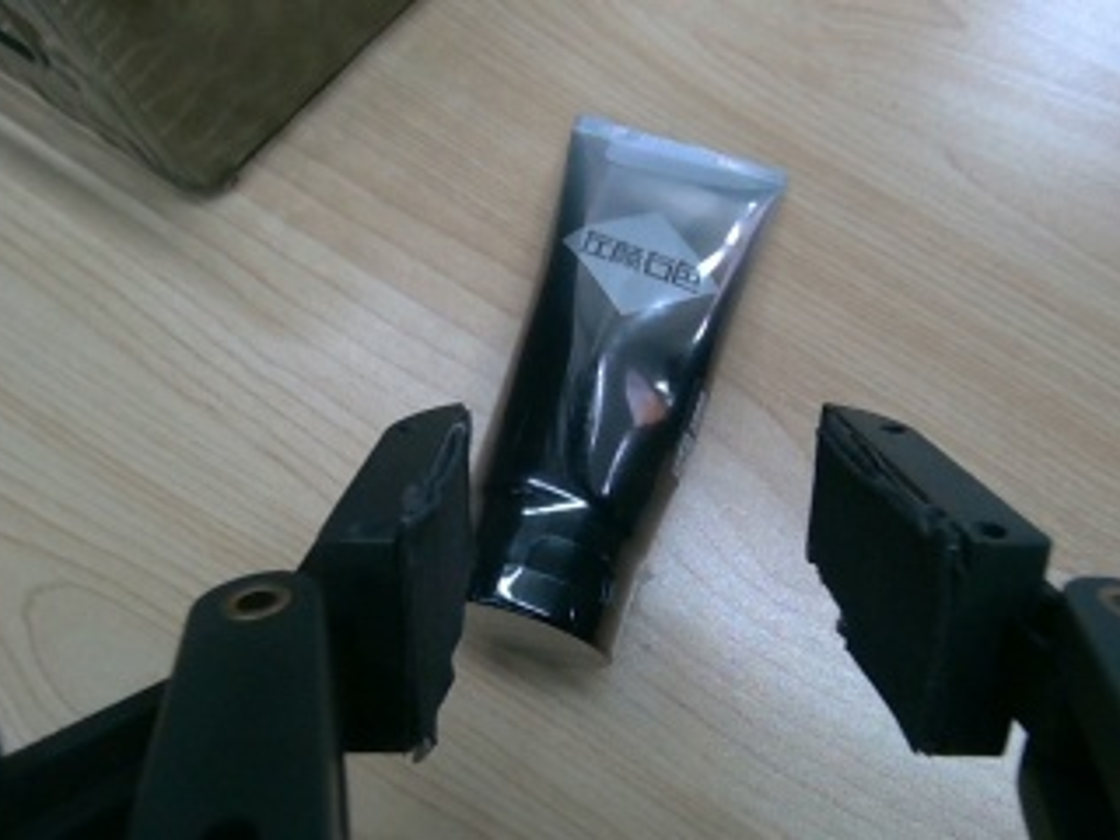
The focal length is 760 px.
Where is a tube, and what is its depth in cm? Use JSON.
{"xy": [666, 201], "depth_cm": 19.3}
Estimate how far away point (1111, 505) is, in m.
0.179
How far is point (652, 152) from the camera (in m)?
0.205
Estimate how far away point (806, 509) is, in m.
0.180
